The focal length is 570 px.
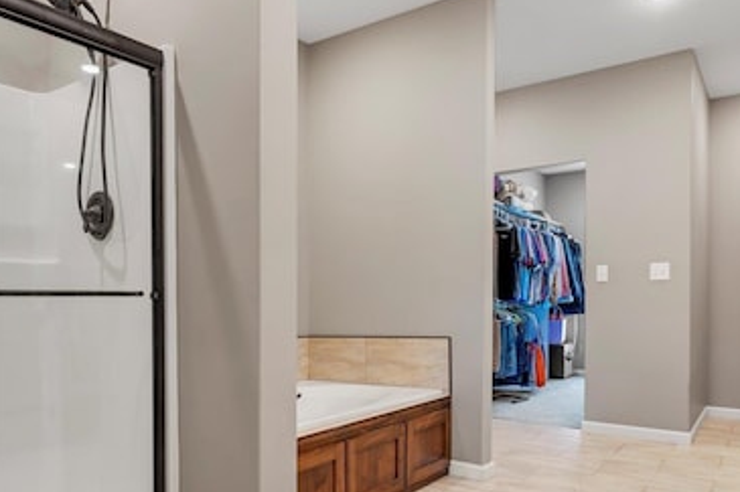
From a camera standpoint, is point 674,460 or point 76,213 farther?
point 674,460

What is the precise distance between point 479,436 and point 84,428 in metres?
2.01

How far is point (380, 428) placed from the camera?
8.76 ft

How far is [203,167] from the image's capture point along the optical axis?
6.63 ft

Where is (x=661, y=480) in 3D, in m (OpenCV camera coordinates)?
(1.63, 1.32, 3.05)

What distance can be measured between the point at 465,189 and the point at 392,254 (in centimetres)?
59

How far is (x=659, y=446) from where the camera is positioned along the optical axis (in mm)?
3820

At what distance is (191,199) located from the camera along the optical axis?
205 cm

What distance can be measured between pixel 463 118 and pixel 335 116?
36.8 inches

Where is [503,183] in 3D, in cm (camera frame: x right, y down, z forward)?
(130, -58, 562)

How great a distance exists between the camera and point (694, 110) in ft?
13.7

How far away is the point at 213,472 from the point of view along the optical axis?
190cm

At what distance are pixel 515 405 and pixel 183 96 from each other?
4434mm

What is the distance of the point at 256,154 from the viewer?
1.87 meters

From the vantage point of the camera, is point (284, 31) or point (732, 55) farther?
point (732, 55)

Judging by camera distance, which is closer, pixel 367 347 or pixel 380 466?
pixel 380 466

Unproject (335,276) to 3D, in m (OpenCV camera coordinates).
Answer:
(-0.22, 0.21, 3.73)

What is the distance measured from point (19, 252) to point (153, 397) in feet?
2.39

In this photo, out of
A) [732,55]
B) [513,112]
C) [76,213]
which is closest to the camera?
[76,213]

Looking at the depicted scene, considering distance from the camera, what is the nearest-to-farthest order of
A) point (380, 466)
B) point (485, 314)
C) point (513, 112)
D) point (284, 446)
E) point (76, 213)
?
point (284, 446)
point (76, 213)
point (380, 466)
point (485, 314)
point (513, 112)

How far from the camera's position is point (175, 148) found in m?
2.11

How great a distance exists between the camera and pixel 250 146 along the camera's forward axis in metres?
1.89

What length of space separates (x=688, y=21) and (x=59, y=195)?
3.75m
